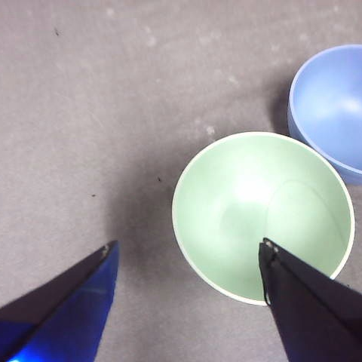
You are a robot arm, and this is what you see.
need to line the fingers up with the blue bowl at <361, 114>, which way, left or right?
[A] right [B] left
A
how far ahead along the gripper direction is the blue bowl at <361, 114>
[A] 13.7 cm [B] 28.9 cm [C] 6.5 cm
B
does the tool need to go right to center on the green bowl at <263, 214>
[A] No [B] Yes
B
How far in front of the end effector tip, along its axis, is the green bowl at <263, 214>?
[A] 21.7 cm [B] 54.4 cm [C] 34.4 cm [D] 13.7 cm
A
In the wrist camera's image, what's the vertical gap between the blue bowl at <361, 114> and the gripper's pointing direction? Report lengths in centimetres.
0.6 cm up
